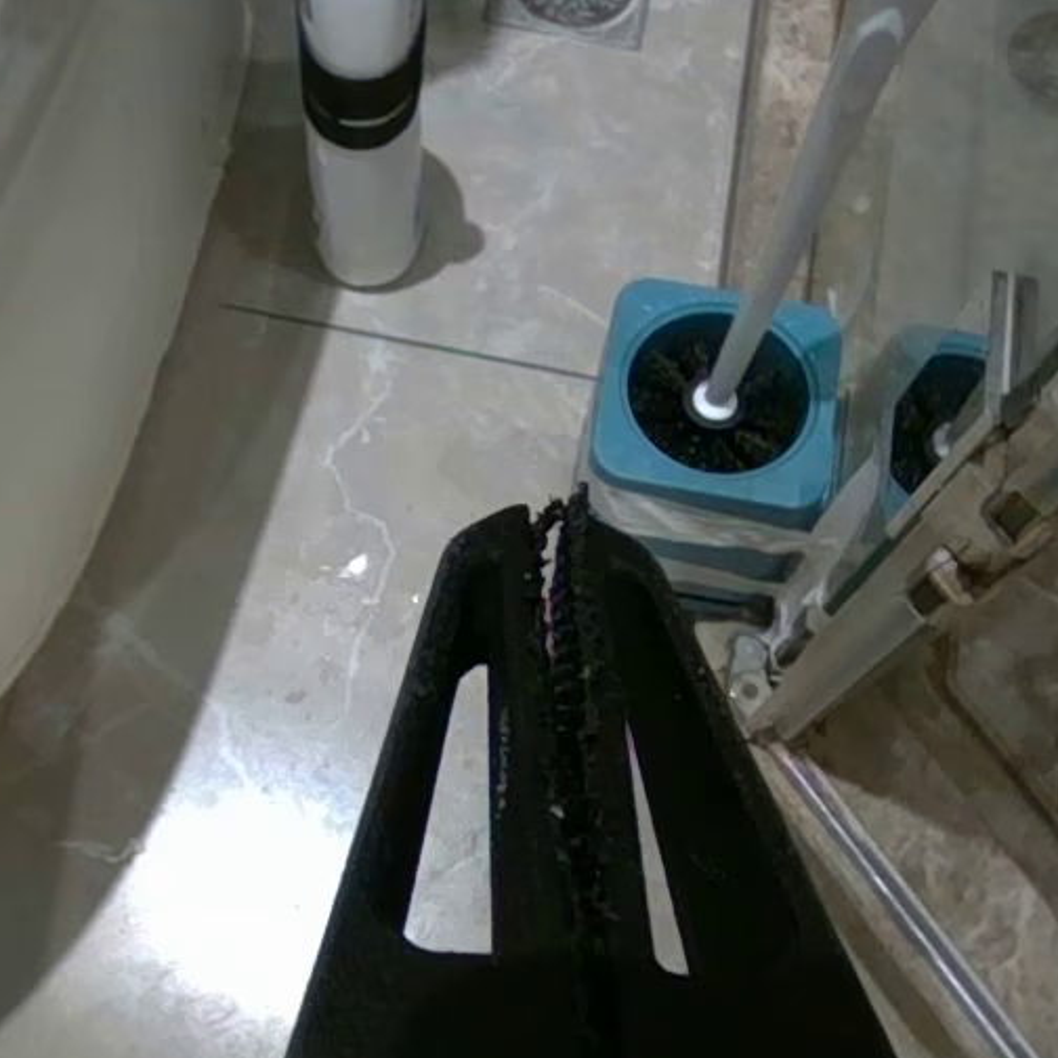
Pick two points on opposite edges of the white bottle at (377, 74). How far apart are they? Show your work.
True size ≈ 5.6 cm
Edges: (301, 72), (421, 76)
Apparent size = √((421 − 301)² + (76 − 72)²) = 120 px
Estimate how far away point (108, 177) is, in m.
0.671
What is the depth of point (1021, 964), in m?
0.622
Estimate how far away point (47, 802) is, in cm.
69.4
